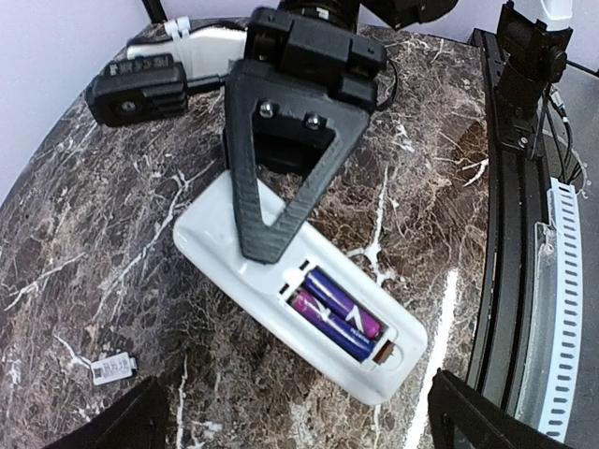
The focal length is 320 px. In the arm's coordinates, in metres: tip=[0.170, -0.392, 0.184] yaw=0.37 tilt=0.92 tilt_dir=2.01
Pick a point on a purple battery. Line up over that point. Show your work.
Purple battery: pixel (319, 285)
Spot straight below the gripper: (318, 390)
Error right in the picture ≈ 0.007 m
Error up in the picture ≈ 0.047 m
Picture right, in the arm's axes = (cos(yaw), sin(yaw)) = (cos(0.37), sin(0.37)) = (0.932, 0.362)
Picture up, in the arm's axes = (-sin(yaw), cos(yaw)) = (-0.362, 0.932)
Move = error right × picture right + error up × picture up = 0.007 × (0.932, 0.362) + 0.047 × (-0.362, 0.932) = (-0.010, 0.046) m
New position = tip + move = (0.170, -0.392) + (-0.010, 0.046) = (0.160, -0.346) m
Distance to move = √((-0.010)² + 0.046²) = 0.047 m
Lined up to begin with (within 0.02 m)? 0.047 ≥ 0.02, so no
